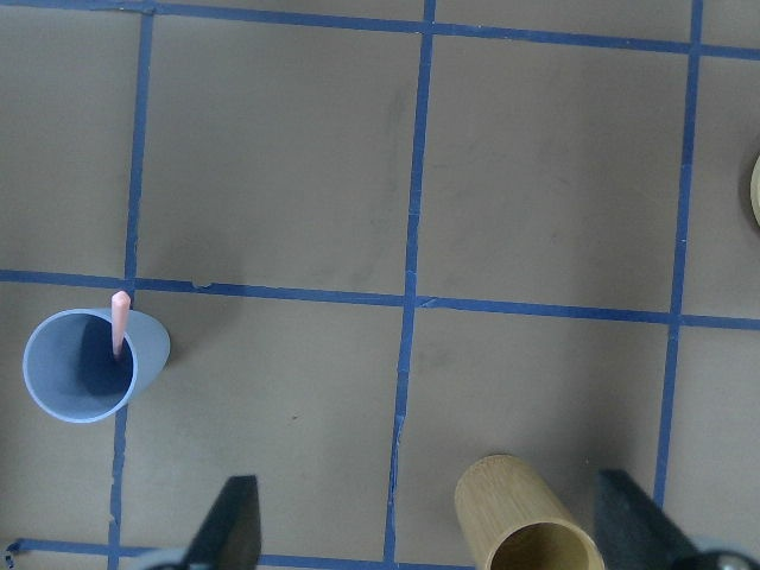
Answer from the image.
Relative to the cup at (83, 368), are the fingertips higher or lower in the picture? lower
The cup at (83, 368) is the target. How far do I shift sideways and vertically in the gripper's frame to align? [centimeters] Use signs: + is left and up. [25, -4]
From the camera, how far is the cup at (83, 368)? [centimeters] 44
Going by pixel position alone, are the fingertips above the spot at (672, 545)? yes
